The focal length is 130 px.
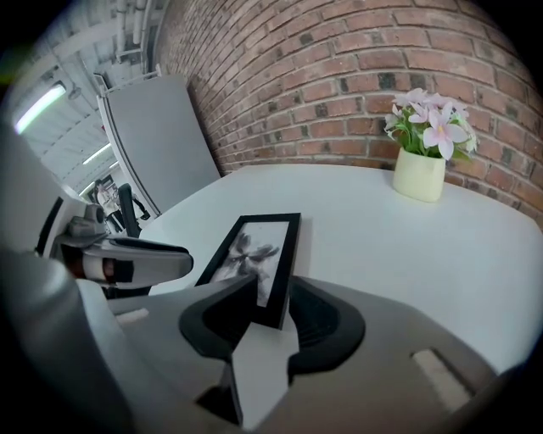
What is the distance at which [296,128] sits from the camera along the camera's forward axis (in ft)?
1.231

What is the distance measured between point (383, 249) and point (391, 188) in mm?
158

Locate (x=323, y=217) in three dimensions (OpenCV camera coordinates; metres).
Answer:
(0.074, 0.001, 0.187)

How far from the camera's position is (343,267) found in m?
0.119

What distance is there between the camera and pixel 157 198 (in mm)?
580

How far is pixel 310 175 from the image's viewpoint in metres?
0.323

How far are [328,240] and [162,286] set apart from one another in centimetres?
25.3

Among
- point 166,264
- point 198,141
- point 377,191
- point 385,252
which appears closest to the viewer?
point 166,264

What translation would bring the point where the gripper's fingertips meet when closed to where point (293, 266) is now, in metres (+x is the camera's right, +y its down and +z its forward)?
(0.028, 0.001, 0.027)

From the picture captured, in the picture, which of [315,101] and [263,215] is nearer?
[263,215]

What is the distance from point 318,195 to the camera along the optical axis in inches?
9.35

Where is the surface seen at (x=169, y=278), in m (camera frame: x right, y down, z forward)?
(-0.102, 0.060, 0.097)

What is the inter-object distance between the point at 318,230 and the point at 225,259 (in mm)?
129

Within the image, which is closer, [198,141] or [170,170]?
[170,170]

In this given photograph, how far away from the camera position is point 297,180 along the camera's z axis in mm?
316

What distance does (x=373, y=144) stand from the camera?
260mm

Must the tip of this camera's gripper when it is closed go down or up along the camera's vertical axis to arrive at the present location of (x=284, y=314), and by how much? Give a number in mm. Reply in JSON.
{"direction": "down", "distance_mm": 44}

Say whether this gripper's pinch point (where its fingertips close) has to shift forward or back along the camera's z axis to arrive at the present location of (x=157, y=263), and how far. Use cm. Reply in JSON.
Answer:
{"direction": "back", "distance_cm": 2.1}

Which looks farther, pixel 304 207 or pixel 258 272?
pixel 304 207

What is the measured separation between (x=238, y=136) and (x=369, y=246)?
0.689 metres

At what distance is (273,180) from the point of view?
361mm

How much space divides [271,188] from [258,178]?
0.393 feet

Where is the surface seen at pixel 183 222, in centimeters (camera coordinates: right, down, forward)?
(-24.1, 1.5, 30.1)

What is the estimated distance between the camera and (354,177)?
0.264 m

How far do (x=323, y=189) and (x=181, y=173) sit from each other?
79.3 centimetres

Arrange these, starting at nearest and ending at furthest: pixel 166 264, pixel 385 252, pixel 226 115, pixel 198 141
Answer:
1. pixel 166 264
2. pixel 385 252
3. pixel 226 115
4. pixel 198 141

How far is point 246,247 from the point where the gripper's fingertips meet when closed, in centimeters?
6.7
